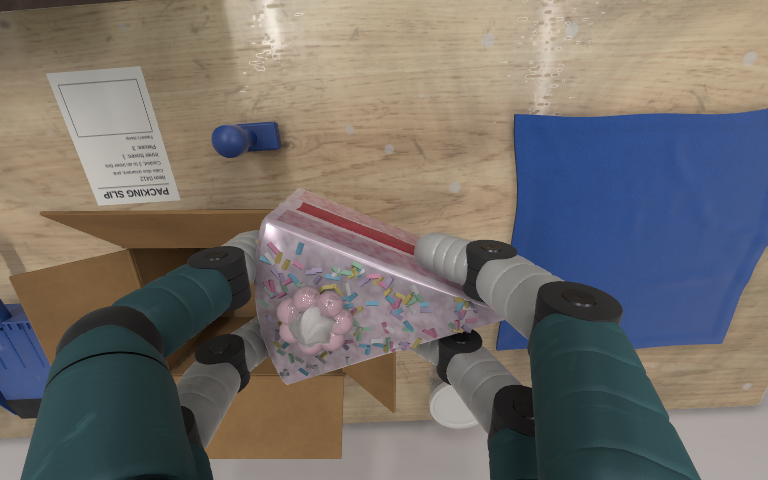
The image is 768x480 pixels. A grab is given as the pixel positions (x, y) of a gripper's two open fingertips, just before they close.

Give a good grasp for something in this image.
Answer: [[230, 112], [247, 165]]

